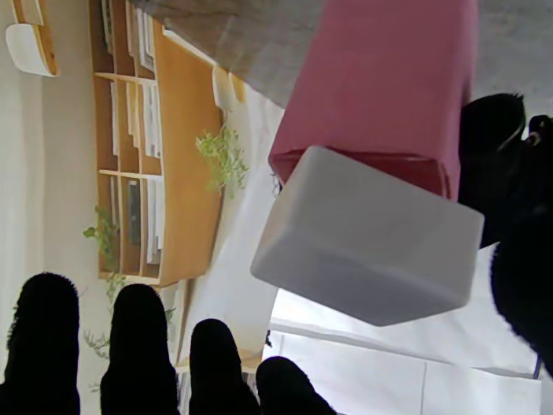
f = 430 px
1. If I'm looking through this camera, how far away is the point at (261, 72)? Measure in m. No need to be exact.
0.75 m
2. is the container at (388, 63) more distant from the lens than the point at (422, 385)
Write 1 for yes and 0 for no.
0
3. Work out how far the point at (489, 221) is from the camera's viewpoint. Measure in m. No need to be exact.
0.22 m
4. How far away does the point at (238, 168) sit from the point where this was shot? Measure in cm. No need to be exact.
76 cm
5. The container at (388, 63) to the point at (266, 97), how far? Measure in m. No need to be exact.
0.78 m
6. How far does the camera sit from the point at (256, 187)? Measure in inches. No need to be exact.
32 in
